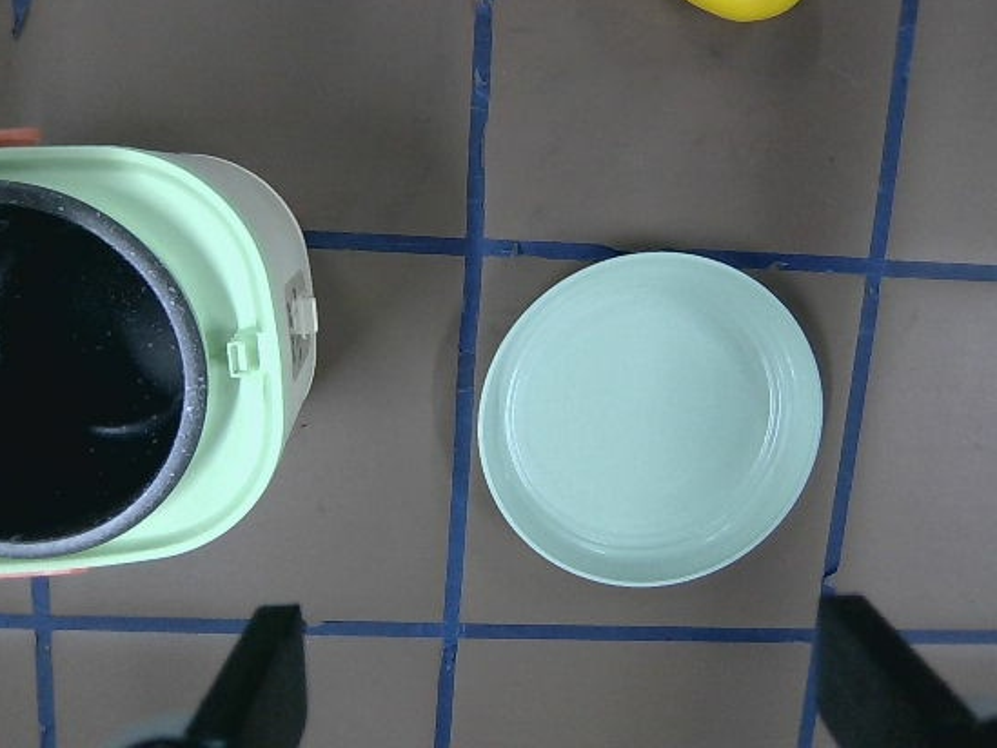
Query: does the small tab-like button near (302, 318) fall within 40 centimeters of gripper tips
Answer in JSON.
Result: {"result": true}
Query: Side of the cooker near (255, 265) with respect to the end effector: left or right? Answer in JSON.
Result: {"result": "left"}
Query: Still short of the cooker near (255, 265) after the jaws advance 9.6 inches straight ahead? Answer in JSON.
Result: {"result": false}
